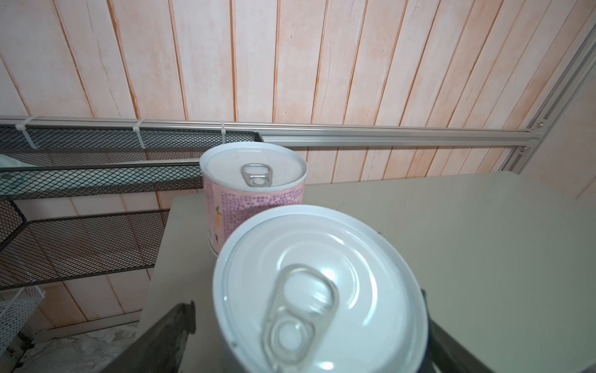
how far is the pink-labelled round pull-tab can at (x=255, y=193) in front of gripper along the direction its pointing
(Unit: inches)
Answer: Roughly 1.8 inches
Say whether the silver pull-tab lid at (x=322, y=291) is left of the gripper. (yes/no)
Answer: No
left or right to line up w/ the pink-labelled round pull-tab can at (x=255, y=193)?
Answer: Left
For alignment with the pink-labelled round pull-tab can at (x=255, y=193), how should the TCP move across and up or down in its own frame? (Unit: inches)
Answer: Left by 0.8 inches; up by 1.3 inches
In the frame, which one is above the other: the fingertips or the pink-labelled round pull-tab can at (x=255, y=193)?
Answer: The pink-labelled round pull-tab can at (x=255, y=193)
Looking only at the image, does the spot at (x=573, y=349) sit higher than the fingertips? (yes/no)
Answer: No
